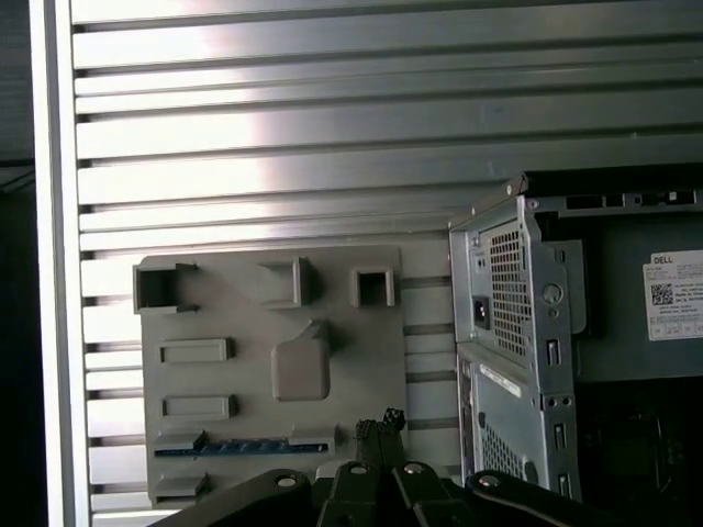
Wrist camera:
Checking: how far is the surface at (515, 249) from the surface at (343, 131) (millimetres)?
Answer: 189 millimetres.
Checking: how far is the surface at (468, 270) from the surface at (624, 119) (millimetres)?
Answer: 190 millimetres.
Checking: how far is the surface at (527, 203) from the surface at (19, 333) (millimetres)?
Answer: 1412 millimetres.
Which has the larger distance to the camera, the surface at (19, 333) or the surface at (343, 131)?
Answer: The surface at (19, 333).
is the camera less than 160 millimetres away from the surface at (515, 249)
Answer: No.
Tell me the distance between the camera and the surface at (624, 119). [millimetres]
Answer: 368 millimetres.
